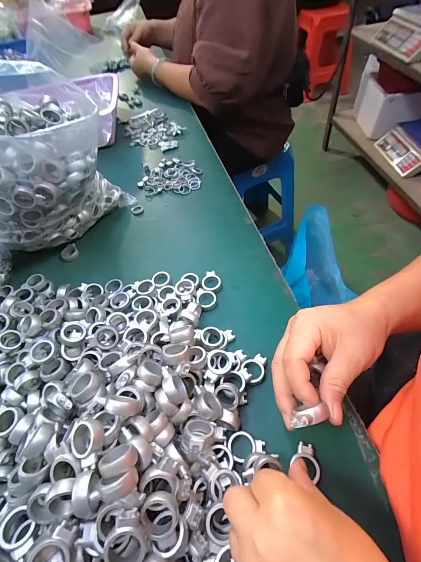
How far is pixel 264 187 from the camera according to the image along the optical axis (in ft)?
4.569

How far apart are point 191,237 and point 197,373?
0.247 metres

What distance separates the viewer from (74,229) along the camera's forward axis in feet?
1.497

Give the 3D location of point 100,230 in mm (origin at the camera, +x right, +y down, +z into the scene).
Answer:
(-189, -86, 502)

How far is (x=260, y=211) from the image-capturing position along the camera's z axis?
59.96 inches

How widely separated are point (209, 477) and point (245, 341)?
0.143 m

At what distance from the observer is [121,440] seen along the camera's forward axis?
233 millimetres

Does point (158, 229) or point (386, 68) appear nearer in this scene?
point (158, 229)

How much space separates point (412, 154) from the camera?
1.121m

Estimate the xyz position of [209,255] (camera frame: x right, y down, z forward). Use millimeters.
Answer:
(-1, -38, 450)

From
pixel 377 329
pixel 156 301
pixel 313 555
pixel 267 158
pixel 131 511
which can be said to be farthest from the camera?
pixel 267 158

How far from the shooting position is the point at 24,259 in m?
0.481

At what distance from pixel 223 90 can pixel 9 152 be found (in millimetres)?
521

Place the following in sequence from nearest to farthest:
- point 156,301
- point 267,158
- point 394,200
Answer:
point 156,301, point 267,158, point 394,200

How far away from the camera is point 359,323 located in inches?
9.61

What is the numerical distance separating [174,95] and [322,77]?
1.354m

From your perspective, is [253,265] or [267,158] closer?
[253,265]

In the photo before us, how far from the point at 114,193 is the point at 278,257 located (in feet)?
3.175

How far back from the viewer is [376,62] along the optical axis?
1152mm

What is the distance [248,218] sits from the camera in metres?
0.475

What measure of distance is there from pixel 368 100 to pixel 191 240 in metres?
1.193

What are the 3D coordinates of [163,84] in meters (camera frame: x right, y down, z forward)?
(-0.131, -0.547, 0.816)

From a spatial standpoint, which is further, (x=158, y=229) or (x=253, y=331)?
(x=158, y=229)
